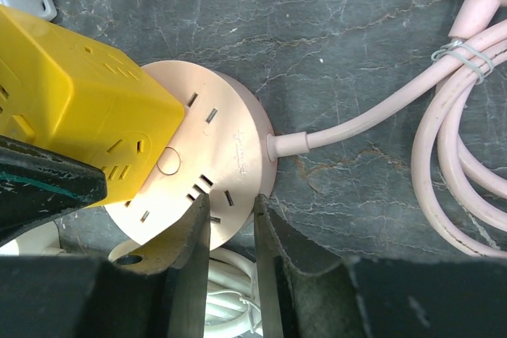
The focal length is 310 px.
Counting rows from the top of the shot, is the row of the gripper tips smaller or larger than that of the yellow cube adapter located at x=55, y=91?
larger
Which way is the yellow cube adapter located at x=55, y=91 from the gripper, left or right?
left
